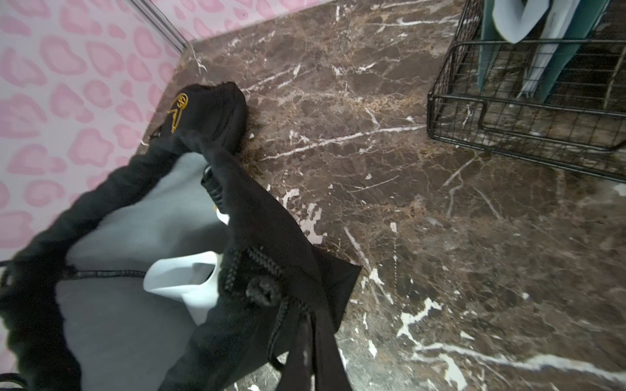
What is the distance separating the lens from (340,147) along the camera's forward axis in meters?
0.320

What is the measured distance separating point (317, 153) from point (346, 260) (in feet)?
0.498

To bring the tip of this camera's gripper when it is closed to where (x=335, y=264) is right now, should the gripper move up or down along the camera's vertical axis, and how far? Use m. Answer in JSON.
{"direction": "down", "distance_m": 0.027}

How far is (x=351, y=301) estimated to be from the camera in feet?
0.820

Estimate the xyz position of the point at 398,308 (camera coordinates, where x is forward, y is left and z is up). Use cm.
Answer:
(23.0, -9.2, -11.0)

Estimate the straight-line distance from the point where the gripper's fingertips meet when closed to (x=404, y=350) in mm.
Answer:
179

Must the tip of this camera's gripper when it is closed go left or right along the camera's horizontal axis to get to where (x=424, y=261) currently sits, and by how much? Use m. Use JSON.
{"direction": "right", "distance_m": 0.121}

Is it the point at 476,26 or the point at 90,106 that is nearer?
the point at 476,26

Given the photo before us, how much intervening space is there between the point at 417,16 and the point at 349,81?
13.7 centimetres

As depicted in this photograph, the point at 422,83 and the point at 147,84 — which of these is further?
the point at 147,84

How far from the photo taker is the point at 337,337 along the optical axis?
0.244 metres

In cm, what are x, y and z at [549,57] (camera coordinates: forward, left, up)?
(19.2, -21.0, 11.4)

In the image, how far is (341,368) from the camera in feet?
0.208

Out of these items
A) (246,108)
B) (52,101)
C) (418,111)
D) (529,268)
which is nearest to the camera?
(529,268)

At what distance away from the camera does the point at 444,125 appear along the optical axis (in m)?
0.270

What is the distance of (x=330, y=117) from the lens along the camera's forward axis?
0.344 meters

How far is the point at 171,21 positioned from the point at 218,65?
10.47 inches

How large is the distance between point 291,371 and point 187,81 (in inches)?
26.62

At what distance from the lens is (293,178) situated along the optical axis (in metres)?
0.335

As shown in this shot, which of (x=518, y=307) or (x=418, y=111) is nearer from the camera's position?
(x=518, y=307)

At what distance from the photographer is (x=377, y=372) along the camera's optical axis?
0.723ft

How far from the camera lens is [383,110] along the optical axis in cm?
31.0

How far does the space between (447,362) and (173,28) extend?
36.13 inches

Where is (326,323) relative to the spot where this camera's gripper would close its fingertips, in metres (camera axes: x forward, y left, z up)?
(-0.013, -0.005, 0.006)

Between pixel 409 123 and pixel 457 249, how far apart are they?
156mm

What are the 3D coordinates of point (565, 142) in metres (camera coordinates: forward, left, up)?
(0.214, -0.250, 0.049)

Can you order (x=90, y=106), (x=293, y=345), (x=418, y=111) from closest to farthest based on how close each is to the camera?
(x=293, y=345) → (x=418, y=111) → (x=90, y=106)
